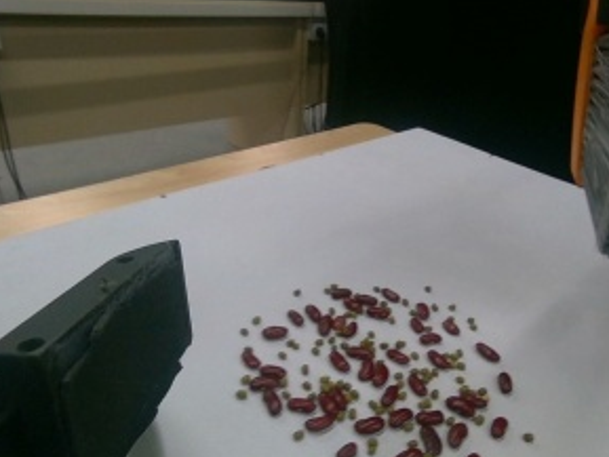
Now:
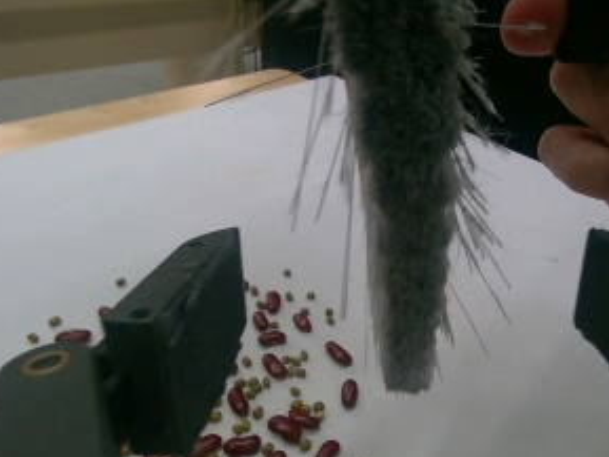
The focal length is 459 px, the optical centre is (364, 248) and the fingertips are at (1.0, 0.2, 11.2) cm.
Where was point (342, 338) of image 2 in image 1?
[487, 340]
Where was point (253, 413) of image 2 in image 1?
[431, 394]
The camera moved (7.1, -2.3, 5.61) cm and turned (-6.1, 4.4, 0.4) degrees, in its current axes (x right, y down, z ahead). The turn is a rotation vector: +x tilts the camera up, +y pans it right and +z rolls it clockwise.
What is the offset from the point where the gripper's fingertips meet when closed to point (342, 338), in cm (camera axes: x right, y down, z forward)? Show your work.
Match in image 1: (487, 340)
Lens distortion: small
With the camera's turn undone = (487, 340) rotated by (6.1, -4.4, -0.4) degrees = (449, 288)
Disparity in x = 449 - 342 = 107 px
Pixels from centre = 449 - 364 = 85 px
Depth = (focal length * move right - pixels from centre * move ahead) / disparity = (459 * 7.1 - 85 * 5.61) / 107 = (3258.9 - 476.85) / 107 = 2782.05 / 107 = 26.0 cm
Right of the camera = (x - centre x) * depth / focal length = (342 - 364) * 26.0 / 459 = -1.2 cm
Down from the camera = (y - centre y) * depth / focal length = (338 - 248) * 26.0 / 459 = 5.1 cm
Offset = (right, down, depth) - fingertips = (-1.2, 5.1, 26.0) - (1.0, 0.2, 11.2) = (-2.2, 4.9, 14.8) cm
If I closed now, would that point be between the fingertips? no
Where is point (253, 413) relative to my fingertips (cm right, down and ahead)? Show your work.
Match in image 1: (431, 394)
Lens distortion: small
With the camera's turn undone = (431, 394) rotated by (6.1, -4.4, -0.4) degrees = (395, 340)
Disparity in x = 395 - 253 = 142 px
Pixels from centre = 395 - 364 = 31 px
Depth = (focal length * move right - pixels from centre * move ahead) / disparity = (459 * 7.1 - 31 * 5.61) / 142 = (3258.9 - 173.91) / 142 = 3084.99 / 142 = 21.7 cm
Right of the camera = (x - centre x) * depth / focal length = (253 - 364) * 21.7 / 459 = -5.2 cm
Down from the camera = (y - centre y) * depth / focal length = (413 - 248) * 21.7 / 459 = 7.8 cm
Offset = (right, down, depth) - fingertips = (-5.2, 7.8, 21.7) - (1.0, 0.2, 11.2) = (-6.2, 7.6, 10.5) cm
If I closed now, would that point be between the fingertips? no
